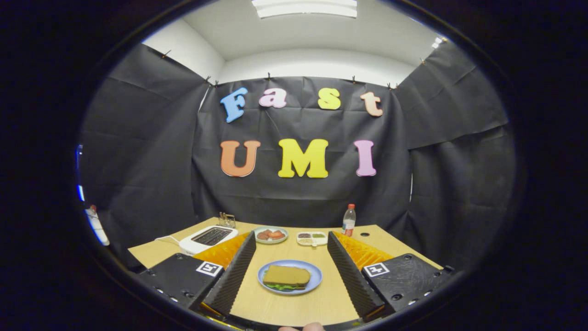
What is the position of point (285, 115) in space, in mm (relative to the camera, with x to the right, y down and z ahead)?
(-95, -472, 1077)

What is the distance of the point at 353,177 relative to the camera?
103.5 cm

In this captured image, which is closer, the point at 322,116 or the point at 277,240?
the point at 277,240

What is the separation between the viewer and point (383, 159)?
3.360ft

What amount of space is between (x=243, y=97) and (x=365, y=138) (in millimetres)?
1089

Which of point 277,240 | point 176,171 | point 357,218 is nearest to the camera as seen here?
point 277,240

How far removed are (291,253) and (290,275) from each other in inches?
8.33

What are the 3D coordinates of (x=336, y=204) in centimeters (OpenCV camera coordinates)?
(28.1, 29.7, 102.5)

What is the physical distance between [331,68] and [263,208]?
1556mm

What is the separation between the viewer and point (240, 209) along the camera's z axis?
3.268ft

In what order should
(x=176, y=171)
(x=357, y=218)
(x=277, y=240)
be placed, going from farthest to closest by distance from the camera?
(x=357, y=218)
(x=176, y=171)
(x=277, y=240)

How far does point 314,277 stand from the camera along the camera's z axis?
34.7cm

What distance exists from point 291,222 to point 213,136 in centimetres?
97.3

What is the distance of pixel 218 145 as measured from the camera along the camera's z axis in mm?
1033

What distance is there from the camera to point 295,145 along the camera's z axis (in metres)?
1.07

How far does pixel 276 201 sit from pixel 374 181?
2.475 ft

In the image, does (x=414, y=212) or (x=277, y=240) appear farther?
(x=414, y=212)

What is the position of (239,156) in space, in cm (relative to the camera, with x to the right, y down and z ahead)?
(-44.3, -10.5, 104.5)

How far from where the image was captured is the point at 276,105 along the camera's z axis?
42.45 inches

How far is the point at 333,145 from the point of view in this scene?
1.06 metres

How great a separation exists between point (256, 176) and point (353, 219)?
0.73 meters

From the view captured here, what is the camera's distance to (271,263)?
417 mm

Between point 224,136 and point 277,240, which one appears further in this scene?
point 224,136
